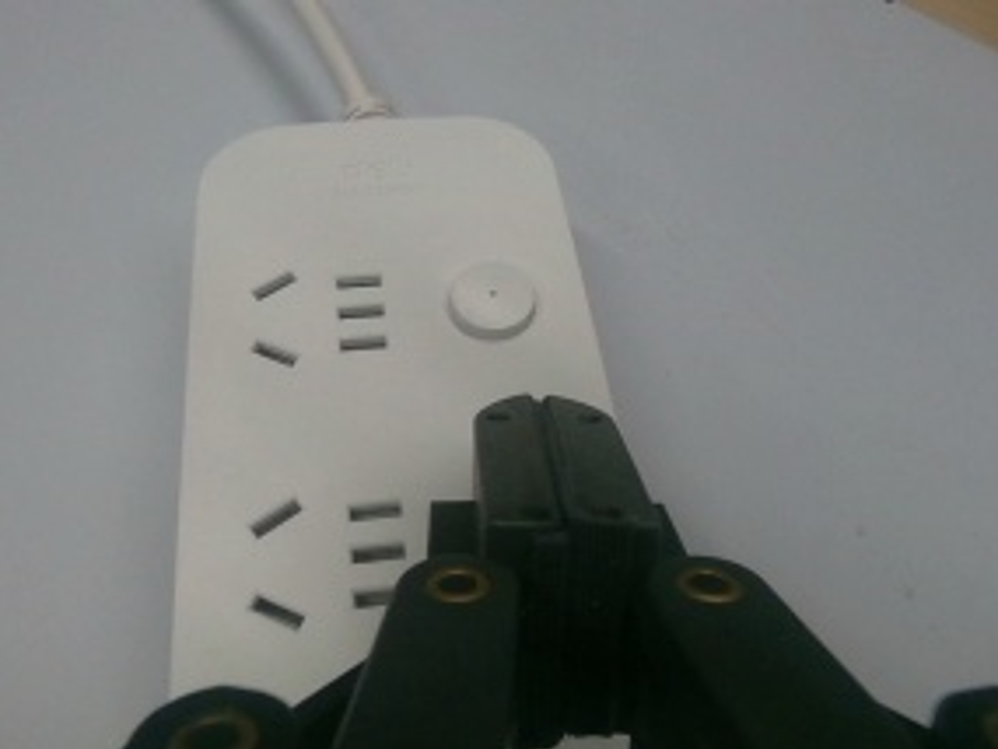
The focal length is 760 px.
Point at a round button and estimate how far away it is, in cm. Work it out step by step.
Position in the image: (495, 295)
Edges: (449, 301), (534, 301)
Span in pixels = 534 - 449 = 85 px
Physical span ≈ 1.4 cm
Depth = focal length × physical span / span in pixels = 760 × 1.4 / 85 = 12.5 cm
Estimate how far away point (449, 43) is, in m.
0.206
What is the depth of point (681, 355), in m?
0.162
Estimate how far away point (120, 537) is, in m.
0.138
